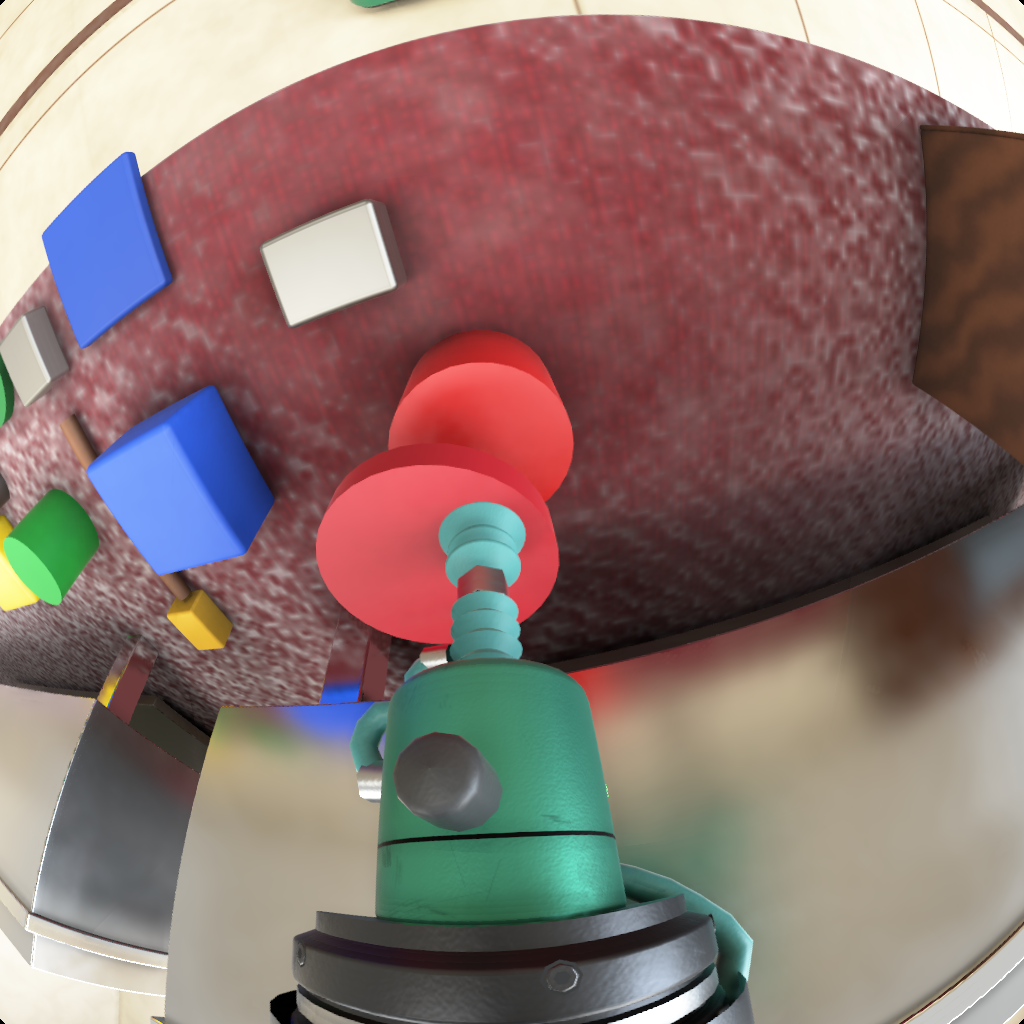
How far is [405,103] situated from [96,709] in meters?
0.43

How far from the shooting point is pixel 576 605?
30.4 centimetres

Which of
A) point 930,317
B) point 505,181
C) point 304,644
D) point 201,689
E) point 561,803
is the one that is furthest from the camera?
point 201,689

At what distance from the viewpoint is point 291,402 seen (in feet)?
0.65

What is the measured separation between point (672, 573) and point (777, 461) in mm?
107

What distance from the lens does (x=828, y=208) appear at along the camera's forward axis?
0.474 feet

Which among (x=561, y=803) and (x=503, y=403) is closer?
(x=561, y=803)

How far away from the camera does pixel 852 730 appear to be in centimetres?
11.7

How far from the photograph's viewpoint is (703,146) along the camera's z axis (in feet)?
0.44

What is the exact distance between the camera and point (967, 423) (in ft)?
0.74

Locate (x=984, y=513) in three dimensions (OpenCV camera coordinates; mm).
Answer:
(577, 2, 302)

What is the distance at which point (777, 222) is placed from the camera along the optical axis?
0.503 feet

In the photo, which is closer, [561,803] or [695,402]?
[561,803]

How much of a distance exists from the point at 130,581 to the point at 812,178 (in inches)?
21.38

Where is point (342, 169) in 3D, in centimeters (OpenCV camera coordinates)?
(-7.2, -14.5, 13.4)

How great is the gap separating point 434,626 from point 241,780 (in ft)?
0.45

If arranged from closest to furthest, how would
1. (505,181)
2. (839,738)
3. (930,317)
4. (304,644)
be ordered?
(839,738)
(505,181)
(930,317)
(304,644)

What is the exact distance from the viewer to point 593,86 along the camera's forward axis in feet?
0.39

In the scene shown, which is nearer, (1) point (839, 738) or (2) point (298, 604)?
(1) point (839, 738)

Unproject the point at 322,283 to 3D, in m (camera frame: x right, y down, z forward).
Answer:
(-0.073, -0.088, 0.141)

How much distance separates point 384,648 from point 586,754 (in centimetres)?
24.4

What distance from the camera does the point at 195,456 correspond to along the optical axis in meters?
0.16

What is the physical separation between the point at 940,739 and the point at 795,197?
0.26 m
